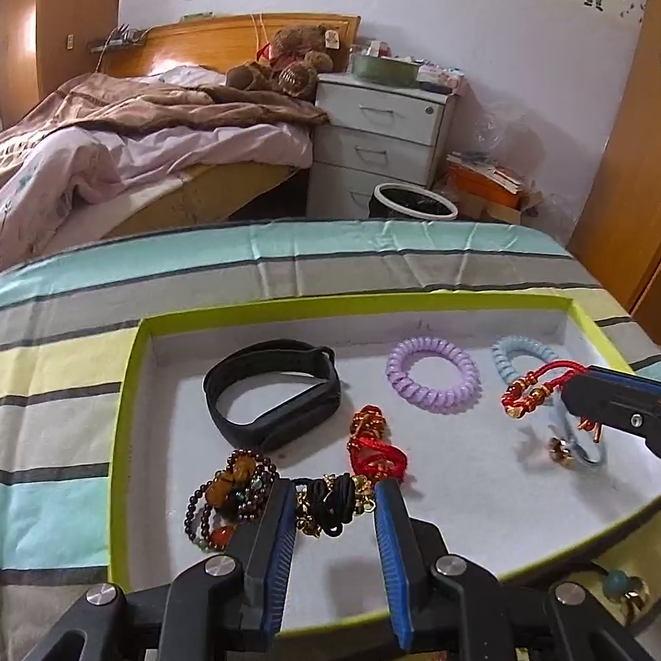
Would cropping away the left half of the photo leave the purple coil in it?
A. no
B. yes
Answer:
B
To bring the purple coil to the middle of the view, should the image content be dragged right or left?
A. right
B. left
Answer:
B
